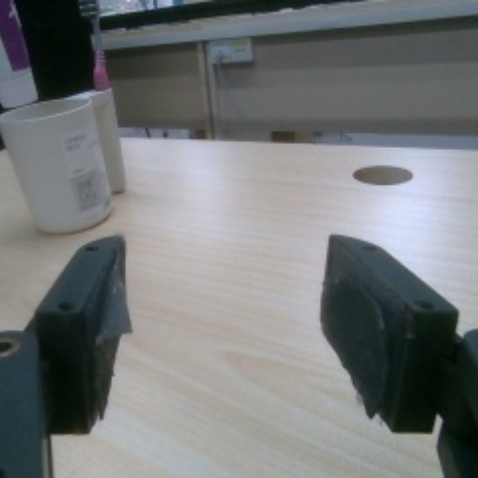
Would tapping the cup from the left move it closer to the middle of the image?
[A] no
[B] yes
B
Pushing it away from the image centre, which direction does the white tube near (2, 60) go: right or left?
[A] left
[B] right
A
